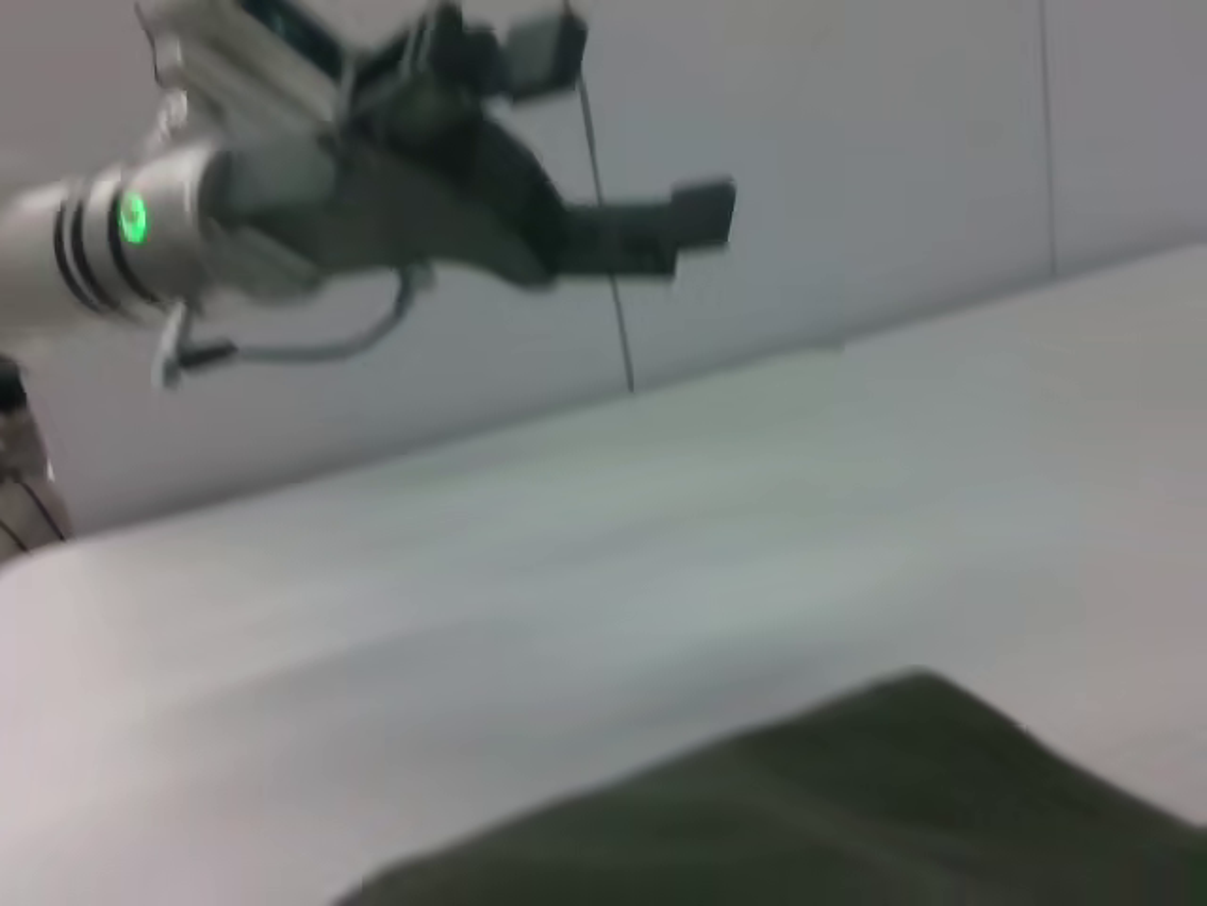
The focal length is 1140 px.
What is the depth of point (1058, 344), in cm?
77.6
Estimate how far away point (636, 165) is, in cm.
82.5
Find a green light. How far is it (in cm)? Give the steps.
Pixel: (132, 218)
Edges: (133, 193), (133, 242)
Size in the image = 242 - 193 = 49 px
True size ~ 1.5 cm
Depth = focal length * true size / size in the image = 1140 * 1.5 / 49 = 34.9 cm
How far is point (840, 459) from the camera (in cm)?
63.5
